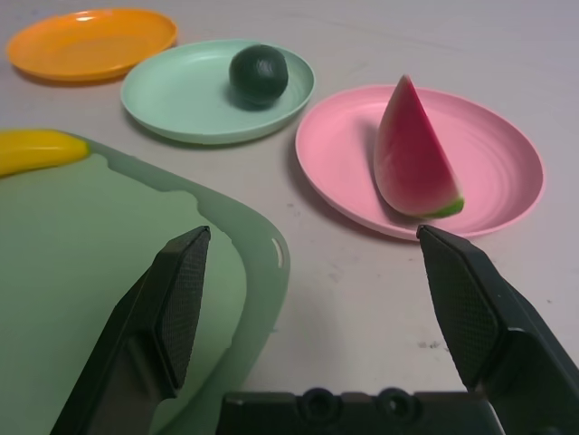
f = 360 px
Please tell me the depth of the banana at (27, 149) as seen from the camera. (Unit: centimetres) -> Approx. 29 centimetres
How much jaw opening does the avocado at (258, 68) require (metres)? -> Approx. 0.06 metres
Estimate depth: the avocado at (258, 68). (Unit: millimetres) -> Approx. 335 millimetres
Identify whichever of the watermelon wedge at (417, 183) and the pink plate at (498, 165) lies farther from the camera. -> The pink plate
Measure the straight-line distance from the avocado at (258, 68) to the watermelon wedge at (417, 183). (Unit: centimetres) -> Approx. 19 centimetres
